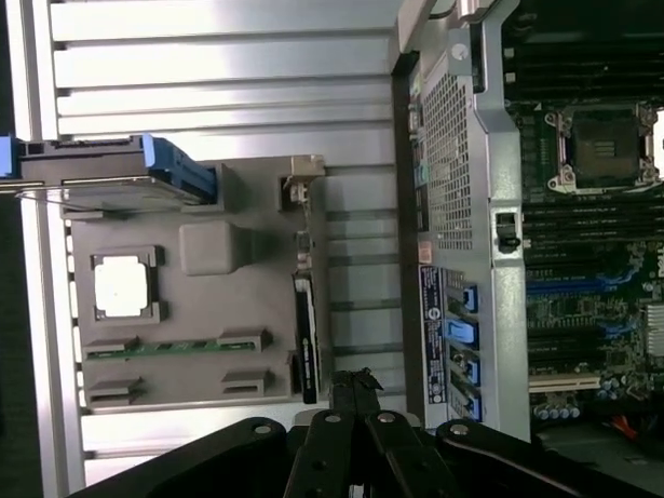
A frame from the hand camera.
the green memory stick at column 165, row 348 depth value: 35.2cm.
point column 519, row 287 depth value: 21.0cm.
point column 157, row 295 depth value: 36.5cm.
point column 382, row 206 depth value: 37.7cm.
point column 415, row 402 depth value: 36.5cm.
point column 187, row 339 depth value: 36.8cm.
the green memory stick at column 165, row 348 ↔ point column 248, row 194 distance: 14.7cm.
